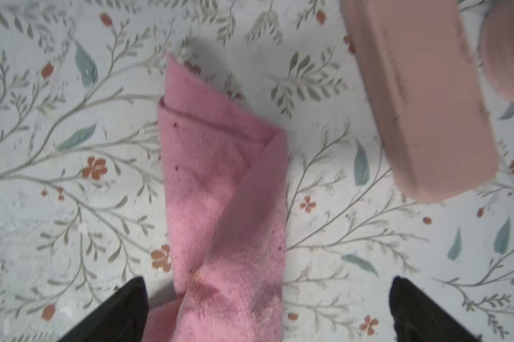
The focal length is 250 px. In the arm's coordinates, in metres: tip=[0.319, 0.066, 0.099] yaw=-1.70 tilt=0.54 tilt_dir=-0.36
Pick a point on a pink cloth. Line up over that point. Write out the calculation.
Pink cloth: at (216, 333)
Spot straight below the gripper: (262, 247)
Offset right in the image ≈ -0.026 m
Offset up in the image ≈ -0.046 m
Image right, in the arm's axes = (cos(yaw), sin(yaw)) = (cos(-1.70), sin(-1.70)) = (-0.129, -0.992)
Image up, in the arm's axes = (-sin(yaw), cos(yaw)) = (0.992, -0.129)
Move = offset right × image right + offset up × image up = -0.026 × (-0.129, -0.992) + (-0.046) × (0.992, -0.129) = (-0.042, 0.032) m
New position = tip + move = (0.319, 0.066) + (-0.042, 0.032) = (0.277, 0.098) m
Length of the move = √((-0.042)² + 0.032²) = 0.053 m
Lined up already (within 0.02 m)? 0.053 ≥ 0.02, so no
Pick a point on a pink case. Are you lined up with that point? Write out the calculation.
Pink case: at (400, 11)
Spot straight below the gripper: (262, 247)
Offset right in the image ≈ 0.093 m
Offset up in the image ≈ 0.145 m
Image right, in the arm's axes = (cos(yaw), sin(yaw)) = (cos(-1.70), sin(-1.70)) = (-0.129, -0.992)
Image up, in the arm's axes = (-sin(yaw), cos(yaw)) = (0.992, -0.129)
Move = offset right × image right + offset up × image up = 0.093 × (-0.129, -0.992) + 0.145 × (0.992, -0.129) = (0.132, -0.111) m
New position = tip + move = (0.319, 0.066) + (0.132, -0.111) = (0.451, -0.045) m
Length of the move = √(0.132² + (-0.111)²) = 0.172 m
Lined up (within 0.02 m)? 0.172 ≥ 0.02, so no
